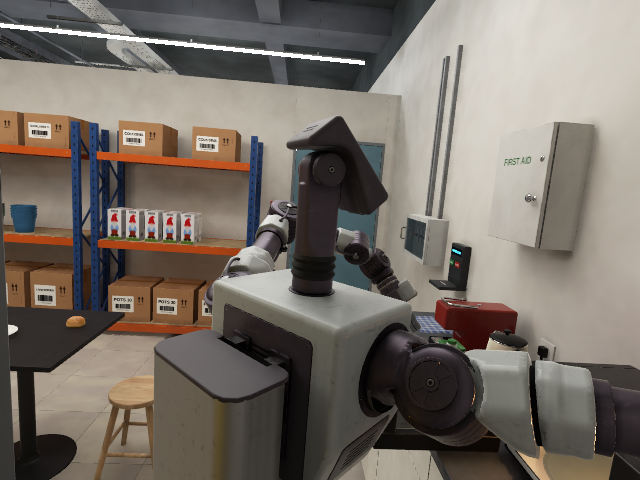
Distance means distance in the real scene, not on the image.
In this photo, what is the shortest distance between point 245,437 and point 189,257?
4.030 m

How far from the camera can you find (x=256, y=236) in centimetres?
94.6

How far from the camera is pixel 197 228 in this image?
371.3 cm

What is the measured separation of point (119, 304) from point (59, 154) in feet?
4.880

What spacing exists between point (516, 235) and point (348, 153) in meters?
1.265

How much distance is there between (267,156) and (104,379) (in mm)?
2549

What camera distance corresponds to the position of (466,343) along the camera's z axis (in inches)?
62.61

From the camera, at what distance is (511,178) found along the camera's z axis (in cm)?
157.4

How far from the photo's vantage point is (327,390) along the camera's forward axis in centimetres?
42.8

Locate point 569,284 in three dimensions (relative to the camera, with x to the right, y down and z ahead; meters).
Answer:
(0.941, 0.168, 1.408)

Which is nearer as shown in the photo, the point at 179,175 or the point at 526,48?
the point at 526,48

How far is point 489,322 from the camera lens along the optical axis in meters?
1.581

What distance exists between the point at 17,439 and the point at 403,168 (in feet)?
11.815

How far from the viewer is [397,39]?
440.1 centimetres

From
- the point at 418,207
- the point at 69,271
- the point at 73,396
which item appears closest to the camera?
the point at 73,396

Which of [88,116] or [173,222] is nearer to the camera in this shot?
[173,222]

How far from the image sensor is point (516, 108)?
72.29 inches

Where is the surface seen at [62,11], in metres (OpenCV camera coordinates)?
(-3.262, -2.895, 4.727)

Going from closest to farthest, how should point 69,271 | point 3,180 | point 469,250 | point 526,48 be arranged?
point 526,48, point 469,250, point 69,271, point 3,180

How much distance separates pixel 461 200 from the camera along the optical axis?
2.388 metres

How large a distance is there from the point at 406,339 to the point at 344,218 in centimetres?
373.9

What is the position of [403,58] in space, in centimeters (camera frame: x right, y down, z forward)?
(91.0, -197.8, 406.7)

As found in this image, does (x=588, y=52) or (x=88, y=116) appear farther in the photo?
(x=88, y=116)
